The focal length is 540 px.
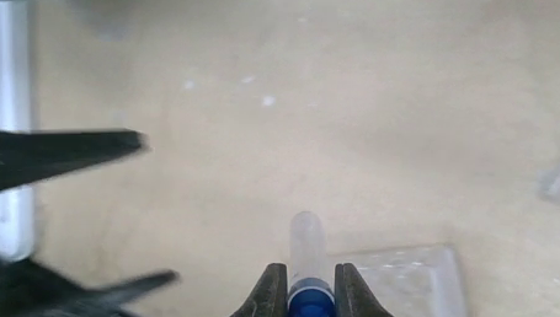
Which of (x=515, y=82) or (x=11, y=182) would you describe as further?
(x=515, y=82)

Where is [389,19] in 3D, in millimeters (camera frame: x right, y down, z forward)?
(67, -85, 333)

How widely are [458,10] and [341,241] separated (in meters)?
0.17

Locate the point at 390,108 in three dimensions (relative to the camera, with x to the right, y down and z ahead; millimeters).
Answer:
(71, -31, 341)

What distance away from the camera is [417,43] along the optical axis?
326mm

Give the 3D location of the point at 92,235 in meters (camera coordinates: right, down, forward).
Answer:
(-0.176, 0.073, 0.512)

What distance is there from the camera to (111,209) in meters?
0.49

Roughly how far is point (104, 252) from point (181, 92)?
0.18 m

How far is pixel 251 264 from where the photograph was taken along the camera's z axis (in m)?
0.42

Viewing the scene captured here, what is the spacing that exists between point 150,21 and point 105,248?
215 millimetres

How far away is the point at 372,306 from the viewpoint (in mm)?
104

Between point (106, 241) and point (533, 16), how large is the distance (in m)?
0.40

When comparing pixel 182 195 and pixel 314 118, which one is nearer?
pixel 314 118

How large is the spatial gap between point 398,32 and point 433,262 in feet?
0.48

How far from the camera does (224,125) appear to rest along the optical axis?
41.1 centimetres

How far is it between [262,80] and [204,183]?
0.324ft

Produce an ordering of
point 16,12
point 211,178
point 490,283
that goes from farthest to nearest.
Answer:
1. point 16,12
2. point 211,178
3. point 490,283

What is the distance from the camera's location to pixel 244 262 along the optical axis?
1.390ft

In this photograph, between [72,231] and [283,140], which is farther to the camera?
[72,231]

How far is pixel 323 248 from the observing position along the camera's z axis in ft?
1.26

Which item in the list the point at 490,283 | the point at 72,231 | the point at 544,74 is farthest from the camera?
the point at 72,231

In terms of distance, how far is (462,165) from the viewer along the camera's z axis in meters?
0.32

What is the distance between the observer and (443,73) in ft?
1.05
